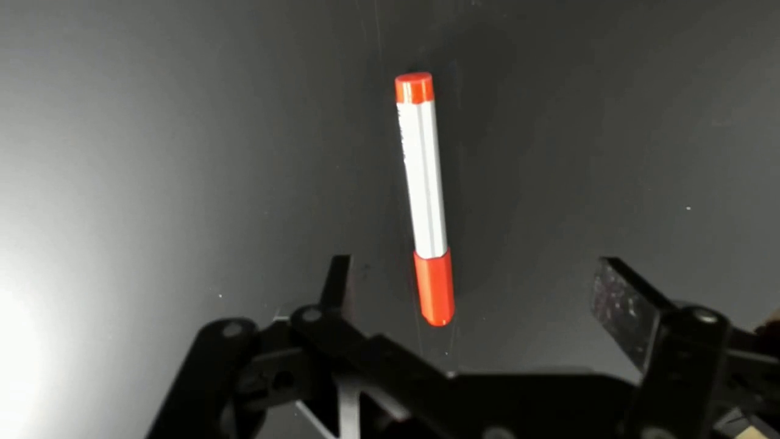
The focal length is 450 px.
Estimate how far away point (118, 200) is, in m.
0.214
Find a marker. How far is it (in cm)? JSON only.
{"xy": [412, 83], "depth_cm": 18.9}
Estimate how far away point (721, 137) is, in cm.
23.9
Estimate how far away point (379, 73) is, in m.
0.199
